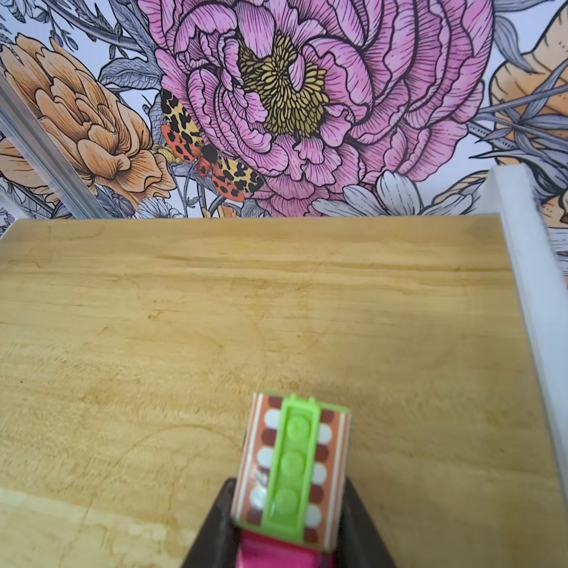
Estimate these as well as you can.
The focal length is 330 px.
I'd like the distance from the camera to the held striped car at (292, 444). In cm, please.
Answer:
~8cm.
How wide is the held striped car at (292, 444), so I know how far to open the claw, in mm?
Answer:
~26mm.
